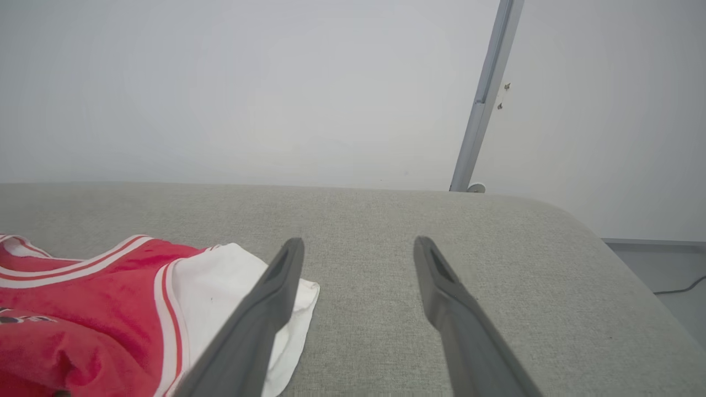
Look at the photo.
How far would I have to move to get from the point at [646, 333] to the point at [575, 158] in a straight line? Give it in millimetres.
540 mm

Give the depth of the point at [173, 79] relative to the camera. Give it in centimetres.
46.7 cm

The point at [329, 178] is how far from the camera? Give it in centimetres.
59.2 cm

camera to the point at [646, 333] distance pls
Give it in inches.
9.2 in

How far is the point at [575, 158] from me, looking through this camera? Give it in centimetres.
64.6 cm

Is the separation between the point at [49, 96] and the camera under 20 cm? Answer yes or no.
No

